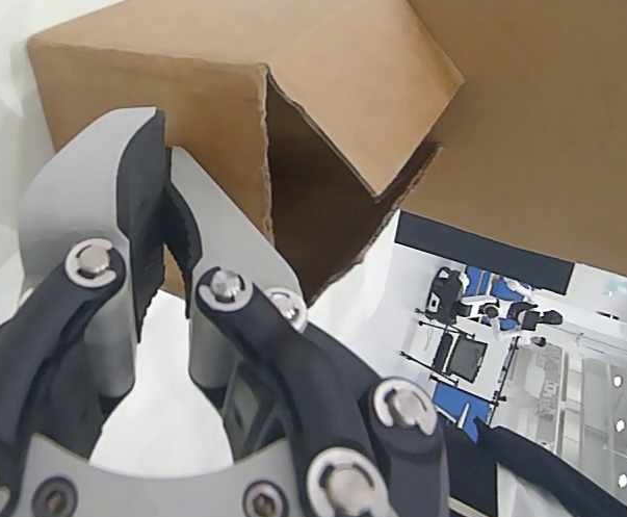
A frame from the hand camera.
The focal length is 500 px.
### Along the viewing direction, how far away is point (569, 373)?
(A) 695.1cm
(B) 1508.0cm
A

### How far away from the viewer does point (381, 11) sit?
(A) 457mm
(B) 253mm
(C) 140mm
C

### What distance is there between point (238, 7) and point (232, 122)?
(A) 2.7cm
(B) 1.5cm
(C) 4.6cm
C

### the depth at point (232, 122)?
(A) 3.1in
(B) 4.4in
B

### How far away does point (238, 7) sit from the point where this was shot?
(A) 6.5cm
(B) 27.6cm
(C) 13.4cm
C

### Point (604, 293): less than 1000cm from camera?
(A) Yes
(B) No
A

